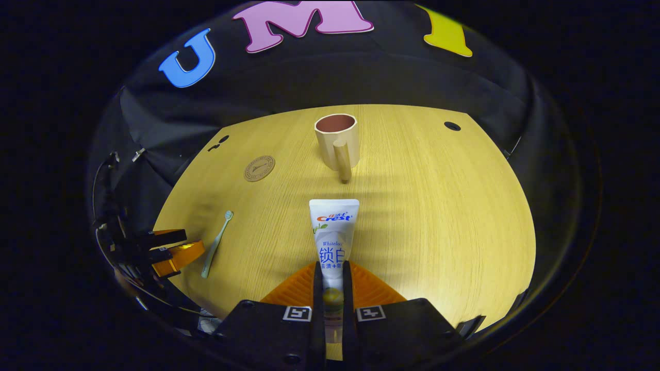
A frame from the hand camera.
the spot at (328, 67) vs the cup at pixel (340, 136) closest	the cup at pixel (340, 136)
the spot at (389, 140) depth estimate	14.4 inches
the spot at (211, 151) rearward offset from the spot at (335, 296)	17.5 inches
